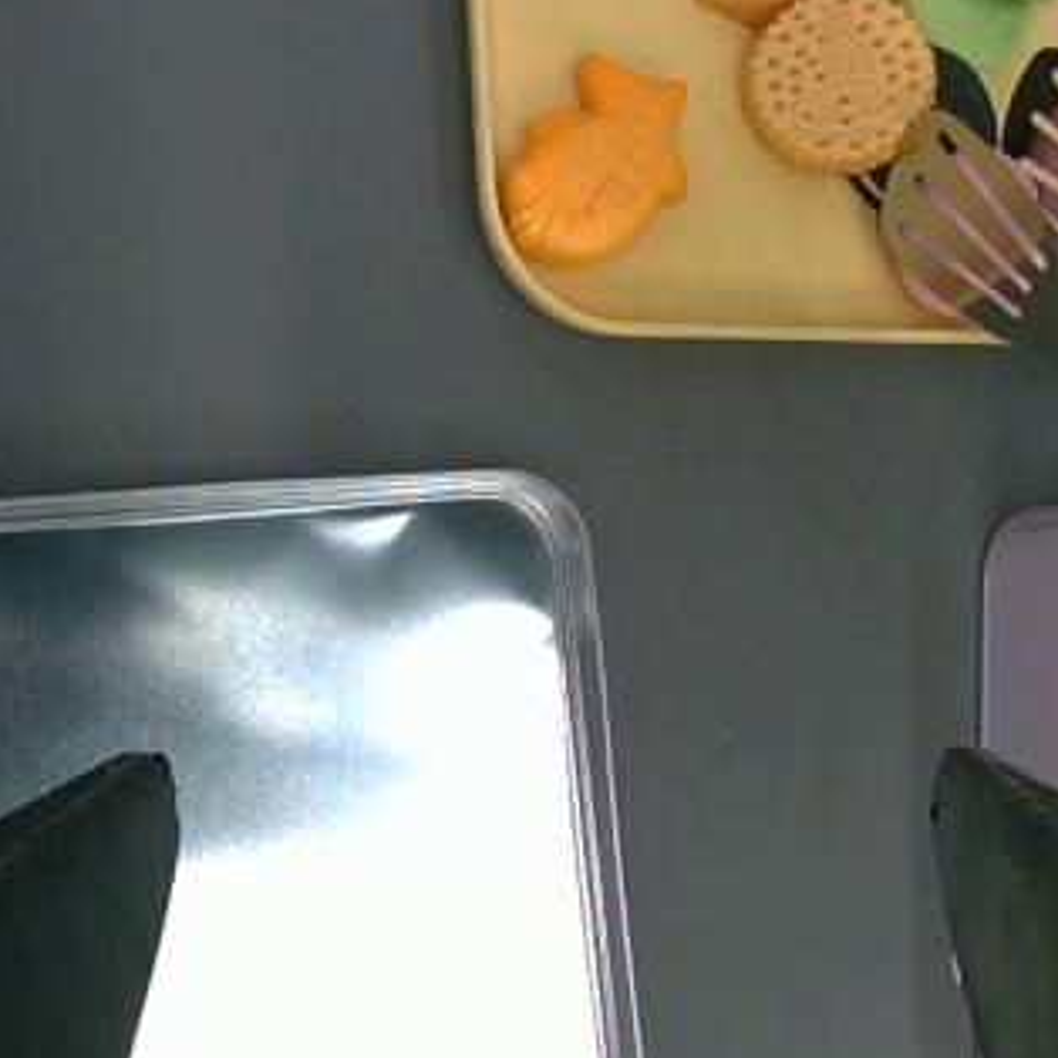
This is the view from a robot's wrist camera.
Measured from the camera's view, what's the offset of the orange fish-shaped cookie near (598,166) from the yellow tray near (769,251) in left/right, up/down and forward/back?
(a) 4.7 cm right, 1.0 cm up, 3.6 cm back
(b) 4.7 cm left, 1.0 cm up, 3.6 cm back

(b)

Is the orange fish-shaped cookie too wide for the jaws at an opening of 1 cm?
(a) No
(b) Yes

(b)

